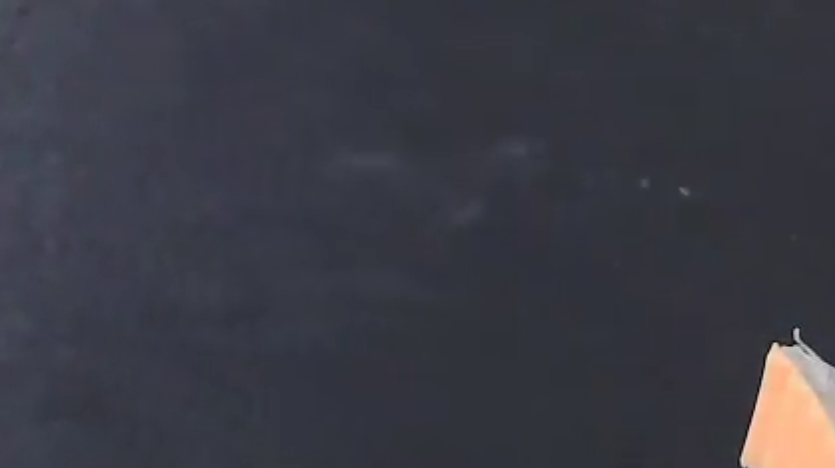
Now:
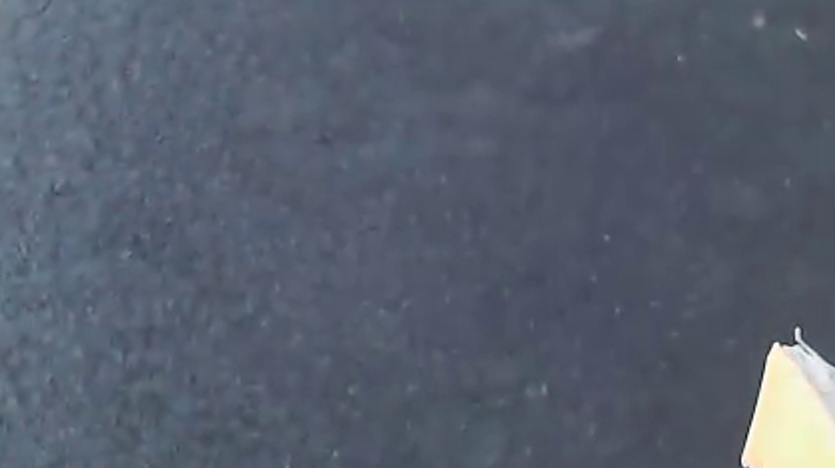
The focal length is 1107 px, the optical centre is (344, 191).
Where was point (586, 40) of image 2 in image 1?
[478, 214]
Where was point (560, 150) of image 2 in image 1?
[452, 318]
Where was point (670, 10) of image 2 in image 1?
[558, 179]
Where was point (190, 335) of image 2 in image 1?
out of view
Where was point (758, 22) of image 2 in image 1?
[644, 185]
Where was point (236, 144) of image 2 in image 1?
[160, 324]
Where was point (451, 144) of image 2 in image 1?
[352, 318]
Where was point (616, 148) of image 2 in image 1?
[505, 313]
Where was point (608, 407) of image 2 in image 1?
out of view
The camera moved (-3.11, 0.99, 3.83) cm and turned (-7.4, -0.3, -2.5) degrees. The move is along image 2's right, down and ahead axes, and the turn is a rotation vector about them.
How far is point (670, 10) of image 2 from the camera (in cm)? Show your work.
Same point in image 1: (558, 179)
Lens distortion: too large to triangulate
Depth ≈ 37.3 cm
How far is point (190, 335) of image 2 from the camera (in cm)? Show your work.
Same point in image 1: out of view, so can't triangulate
Depth ≈ 34.6 cm
